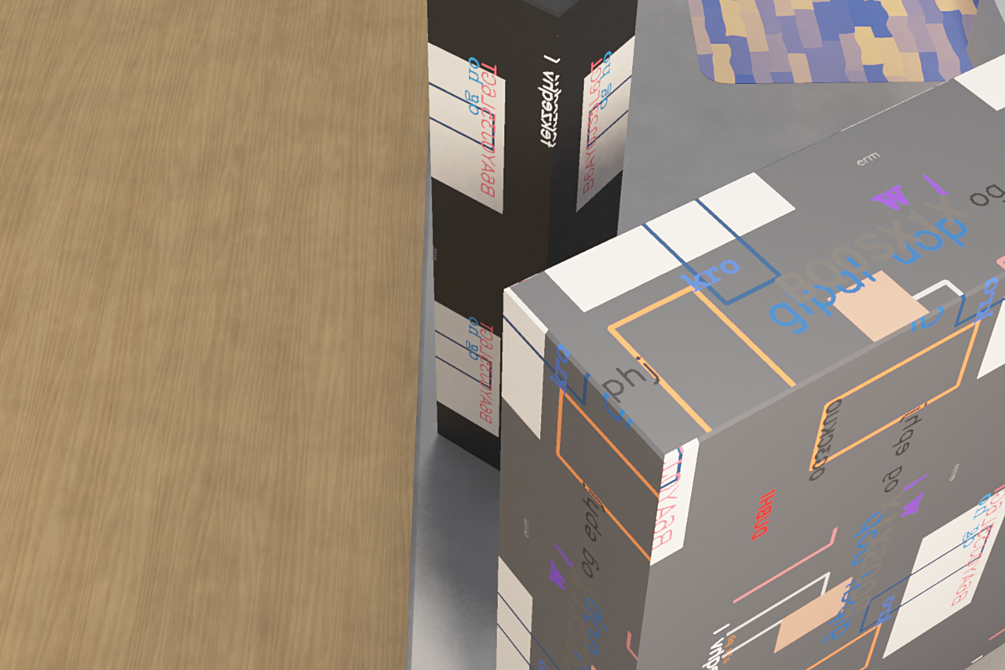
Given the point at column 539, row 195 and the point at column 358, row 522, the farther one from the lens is the point at column 358, row 522.
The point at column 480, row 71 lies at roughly 47 centimetres from the camera.
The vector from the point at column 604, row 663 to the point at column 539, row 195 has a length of 15 centimetres.
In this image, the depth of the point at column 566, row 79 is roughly 46 centimetres.
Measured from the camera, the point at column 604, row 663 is 40 centimetres away.
